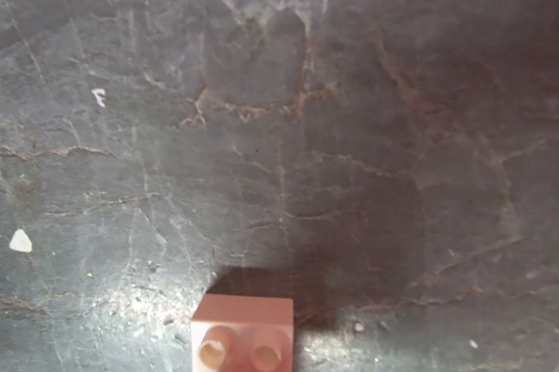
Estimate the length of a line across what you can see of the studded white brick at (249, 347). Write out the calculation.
Actual size ≈ 3.1 cm
Edge pixels: (191, 349), (293, 347)
Size in the image = sqrt((293 - 191)^2 + (349 - 347)^2) = 102 px
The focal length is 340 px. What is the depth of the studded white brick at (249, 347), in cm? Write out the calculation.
Distance = focal length * actual size / size in the image = 340 * 3.1 / 102 = 10.3 cm
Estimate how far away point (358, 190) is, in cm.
11.0
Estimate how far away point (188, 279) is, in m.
0.124
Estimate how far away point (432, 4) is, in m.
0.096
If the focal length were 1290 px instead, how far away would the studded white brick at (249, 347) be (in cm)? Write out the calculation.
Distance = focal length * actual size / size in the image = 1290 * 3.1 / 102 = 39.2 cm
